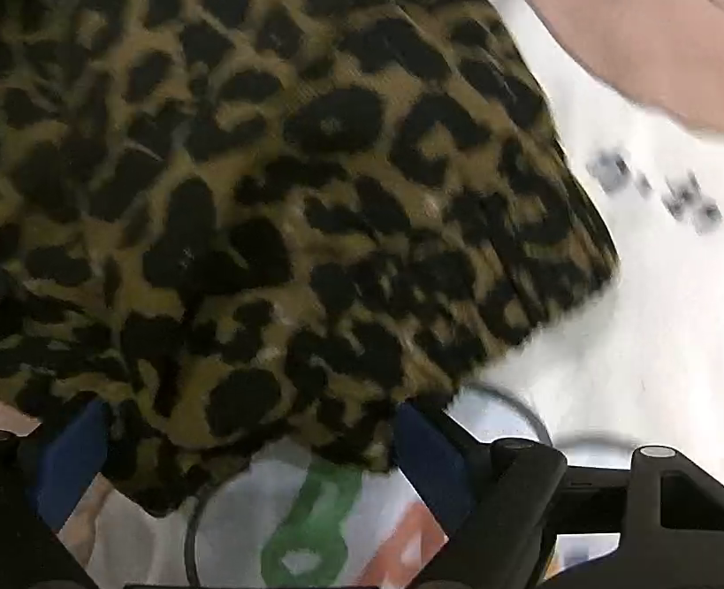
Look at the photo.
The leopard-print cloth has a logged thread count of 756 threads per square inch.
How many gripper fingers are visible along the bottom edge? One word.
Two
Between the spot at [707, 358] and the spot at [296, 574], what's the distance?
The direct distance between the spot at [707, 358] and the spot at [296, 574] works out to 146 millimetres.
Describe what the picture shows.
A gripper with dark blue pads is at a piece of brown and black leopard-print cloth, which lies over a white surface with colourful printed shapes.
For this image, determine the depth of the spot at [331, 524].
Seen from the camera, the spot at [331, 524] lies at a depth of 200 millimetres.
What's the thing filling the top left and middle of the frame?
It's a piece of leopard-print fabric in brown and black.
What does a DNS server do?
Translates domain names into IP addresses.
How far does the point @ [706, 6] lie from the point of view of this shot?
The image puts the point @ [706, 6] at a depth of 222 millimetres.
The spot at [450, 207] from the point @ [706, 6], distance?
The spot at [450, 207] and the point @ [706, 6] are 157 millimetres apart.
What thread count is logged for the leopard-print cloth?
It's logged at 756 threads per square inch.
